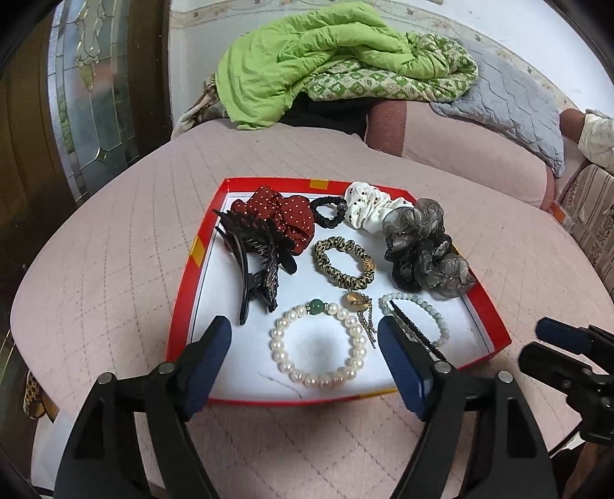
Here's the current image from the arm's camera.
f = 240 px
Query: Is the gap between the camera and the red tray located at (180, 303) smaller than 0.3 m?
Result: Yes.
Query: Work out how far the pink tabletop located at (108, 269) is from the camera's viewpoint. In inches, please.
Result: Roughly 7.6 in.
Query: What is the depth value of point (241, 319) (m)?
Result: Roughly 0.158 m.
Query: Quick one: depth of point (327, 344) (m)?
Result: Roughly 0.161 m.
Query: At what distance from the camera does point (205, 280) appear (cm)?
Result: Roughly 19.5 cm.
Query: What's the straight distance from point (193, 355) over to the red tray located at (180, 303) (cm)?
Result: Roughly 8.8 cm.
